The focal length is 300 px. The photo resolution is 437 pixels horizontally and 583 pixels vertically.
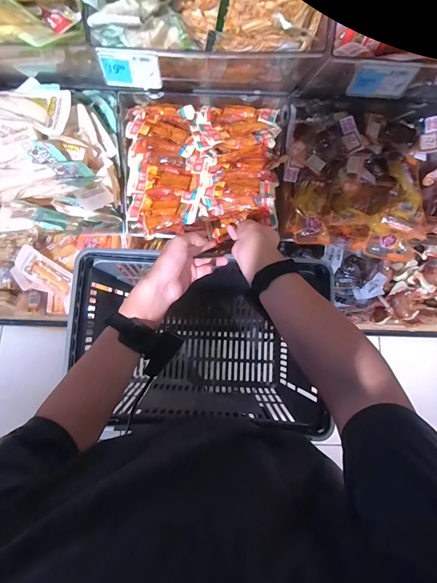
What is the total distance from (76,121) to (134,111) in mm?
104

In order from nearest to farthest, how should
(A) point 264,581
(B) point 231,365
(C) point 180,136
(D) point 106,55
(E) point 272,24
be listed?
(A) point 264,581 → (E) point 272,24 → (D) point 106,55 → (C) point 180,136 → (B) point 231,365

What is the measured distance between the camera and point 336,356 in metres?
0.332

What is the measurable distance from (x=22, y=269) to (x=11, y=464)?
1.890 feet

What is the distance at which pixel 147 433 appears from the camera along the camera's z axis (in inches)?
17.22

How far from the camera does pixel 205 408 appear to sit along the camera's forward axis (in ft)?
1.971

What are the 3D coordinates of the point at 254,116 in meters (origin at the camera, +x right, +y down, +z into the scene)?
(0.065, -0.315, 0.543)

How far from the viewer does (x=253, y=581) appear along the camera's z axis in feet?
0.636

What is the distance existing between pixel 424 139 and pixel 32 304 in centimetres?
95.9

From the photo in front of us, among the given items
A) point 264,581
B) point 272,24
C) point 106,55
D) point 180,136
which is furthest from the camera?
point 180,136

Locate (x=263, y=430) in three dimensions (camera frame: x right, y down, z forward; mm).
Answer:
(60, 187, 407)

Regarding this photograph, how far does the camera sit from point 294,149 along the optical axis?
559mm

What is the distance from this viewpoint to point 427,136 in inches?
22.10

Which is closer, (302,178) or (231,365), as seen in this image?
(302,178)

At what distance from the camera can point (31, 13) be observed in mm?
358

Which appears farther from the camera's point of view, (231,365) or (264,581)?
(231,365)

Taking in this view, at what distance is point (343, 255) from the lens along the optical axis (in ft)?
2.570

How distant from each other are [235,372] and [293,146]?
1.752 feet

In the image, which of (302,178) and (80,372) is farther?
(302,178)

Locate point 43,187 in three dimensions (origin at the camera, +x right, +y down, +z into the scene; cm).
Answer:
(-30.1, -17.8, 51.9)

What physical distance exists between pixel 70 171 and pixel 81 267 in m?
0.170

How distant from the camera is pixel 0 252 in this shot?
790mm

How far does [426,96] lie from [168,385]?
0.804 meters
